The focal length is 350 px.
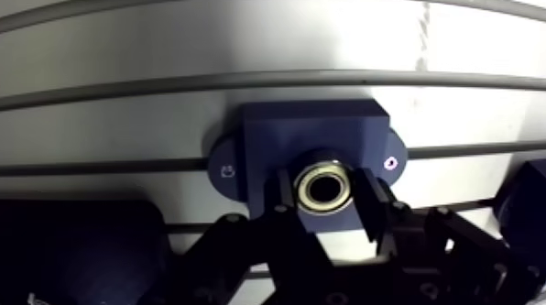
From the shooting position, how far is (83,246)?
22.0 centimetres

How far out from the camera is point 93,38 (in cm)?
16.4

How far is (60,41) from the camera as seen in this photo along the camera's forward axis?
0.532 ft

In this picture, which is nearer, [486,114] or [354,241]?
[486,114]

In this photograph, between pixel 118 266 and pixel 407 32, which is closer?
pixel 407 32

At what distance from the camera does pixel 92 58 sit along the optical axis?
0.17 m

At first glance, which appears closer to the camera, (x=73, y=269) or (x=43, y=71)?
(x=43, y=71)

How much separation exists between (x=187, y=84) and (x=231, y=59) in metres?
0.03

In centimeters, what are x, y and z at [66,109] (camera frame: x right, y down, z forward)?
(-12.2, -2.5, 18.1)

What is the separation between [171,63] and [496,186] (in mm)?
246

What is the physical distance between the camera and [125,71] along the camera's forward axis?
0.573 ft

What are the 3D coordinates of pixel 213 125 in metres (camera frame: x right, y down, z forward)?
(-0.033, -0.015, 0.195)

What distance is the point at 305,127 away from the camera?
172 mm

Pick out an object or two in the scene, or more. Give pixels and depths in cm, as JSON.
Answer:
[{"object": "bearing", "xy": [323, 187], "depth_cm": 18.1}]

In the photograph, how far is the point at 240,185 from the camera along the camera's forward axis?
0.20 meters

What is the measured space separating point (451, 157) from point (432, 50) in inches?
3.06

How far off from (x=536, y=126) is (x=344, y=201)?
17.1 cm

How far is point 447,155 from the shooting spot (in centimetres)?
21.8
